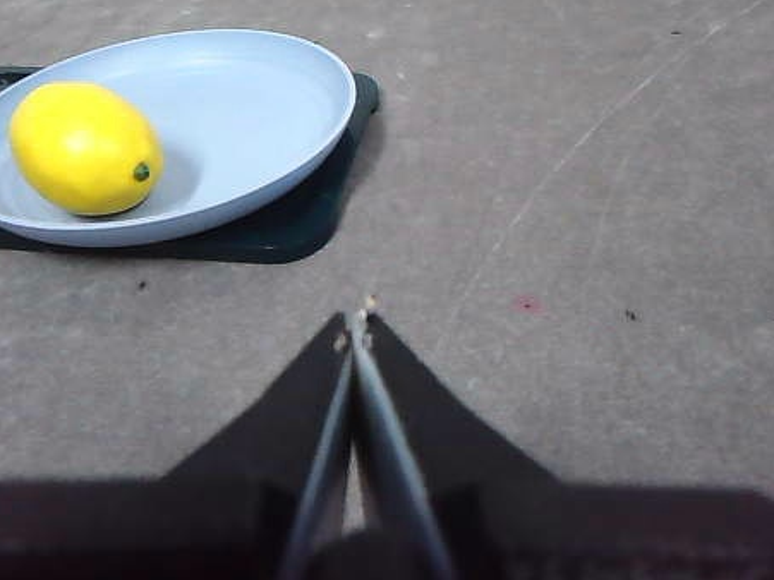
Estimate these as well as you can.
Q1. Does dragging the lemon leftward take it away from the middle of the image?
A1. yes

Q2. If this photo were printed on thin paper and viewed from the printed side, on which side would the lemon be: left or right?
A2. left

